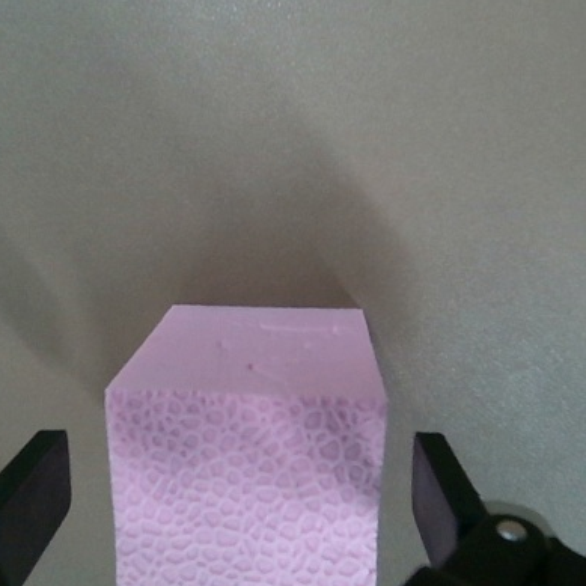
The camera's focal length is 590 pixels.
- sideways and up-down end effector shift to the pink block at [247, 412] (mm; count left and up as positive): (-4, 31)
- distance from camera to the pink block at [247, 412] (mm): 122
